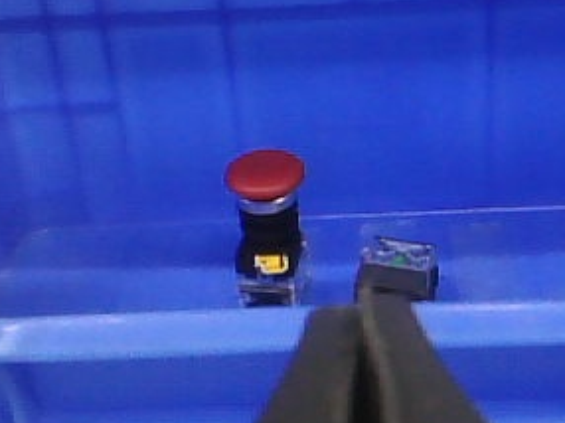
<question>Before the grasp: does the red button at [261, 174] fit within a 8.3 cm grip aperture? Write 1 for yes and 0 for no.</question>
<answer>1</answer>
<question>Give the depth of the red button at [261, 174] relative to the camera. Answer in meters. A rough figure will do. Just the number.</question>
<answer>0.46</answer>
